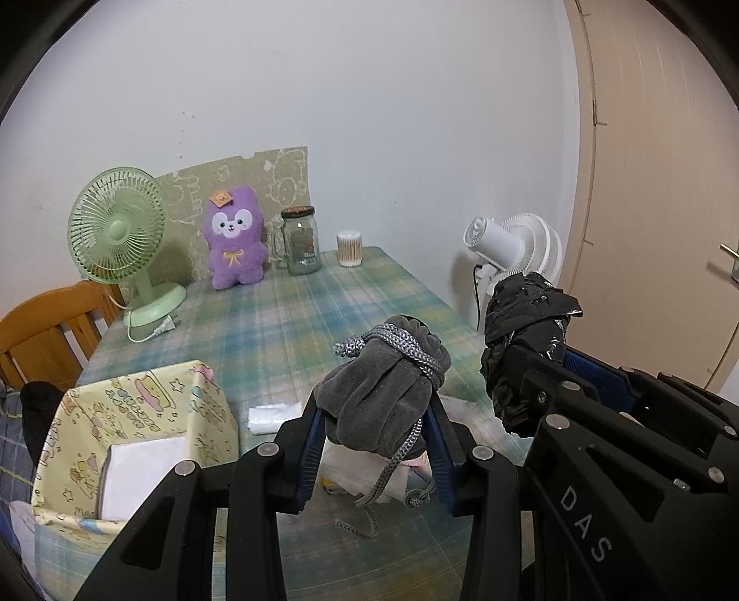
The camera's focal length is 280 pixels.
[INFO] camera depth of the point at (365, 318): 44.7 cm.
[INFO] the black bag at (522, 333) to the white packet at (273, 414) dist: 24.6 cm.
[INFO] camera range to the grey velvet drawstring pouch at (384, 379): 10.5 cm.
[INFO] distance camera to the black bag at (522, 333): 12.2 cm.
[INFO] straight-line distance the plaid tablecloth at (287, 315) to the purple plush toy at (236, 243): 21.7 cm.
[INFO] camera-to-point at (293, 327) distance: 43.3 cm.
